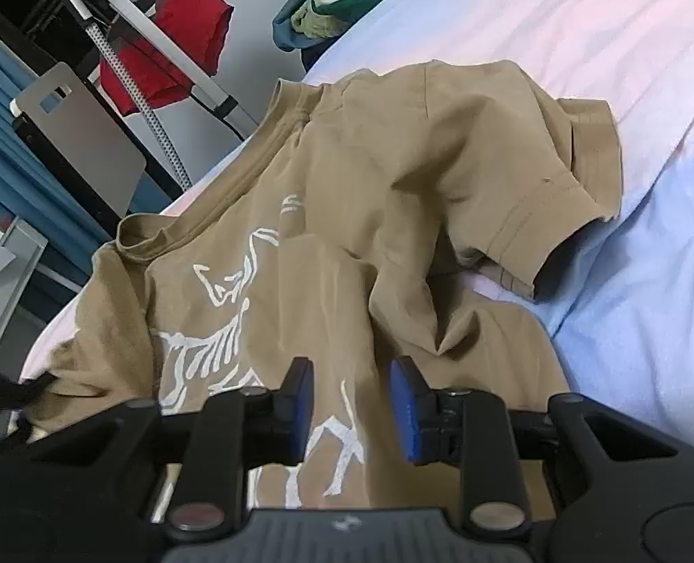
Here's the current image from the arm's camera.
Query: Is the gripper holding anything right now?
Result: No, its jaws are open and empty
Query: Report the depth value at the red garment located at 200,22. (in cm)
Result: 110cm.
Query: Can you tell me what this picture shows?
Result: A black gripper with blue-padded fingers is in front of a rumpled tan T-shirt with a white skeleton-like print, lying on pink and blue bedding.
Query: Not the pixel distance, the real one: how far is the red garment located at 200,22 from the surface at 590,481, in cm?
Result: 128cm.
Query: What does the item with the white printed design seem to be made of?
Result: Soft fabric, probably cotton
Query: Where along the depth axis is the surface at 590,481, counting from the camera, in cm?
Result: 6cm.
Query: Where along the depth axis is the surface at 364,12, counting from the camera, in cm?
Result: 99cm.
